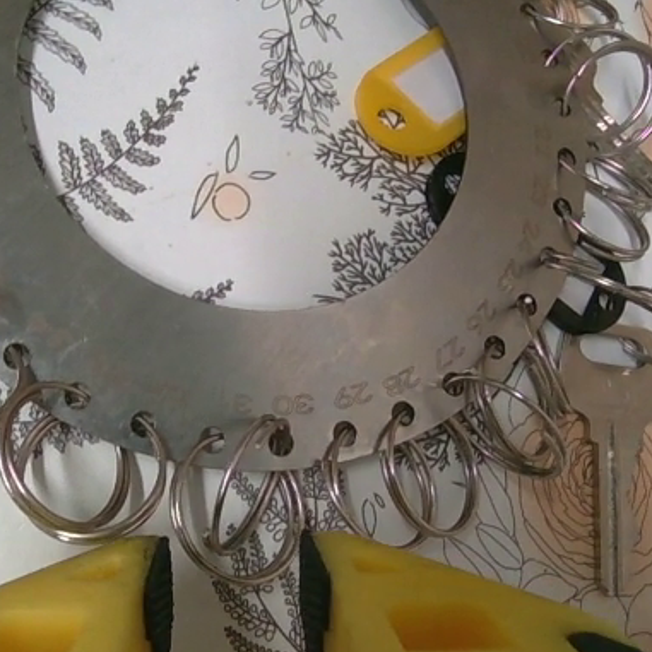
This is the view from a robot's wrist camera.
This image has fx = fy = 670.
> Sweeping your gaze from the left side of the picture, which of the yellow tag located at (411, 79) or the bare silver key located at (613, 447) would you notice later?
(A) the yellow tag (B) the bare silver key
B
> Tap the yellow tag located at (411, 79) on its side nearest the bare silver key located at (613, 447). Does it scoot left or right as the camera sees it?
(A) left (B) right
A
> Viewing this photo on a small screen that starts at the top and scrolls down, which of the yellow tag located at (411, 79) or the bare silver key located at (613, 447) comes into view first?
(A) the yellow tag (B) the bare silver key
A
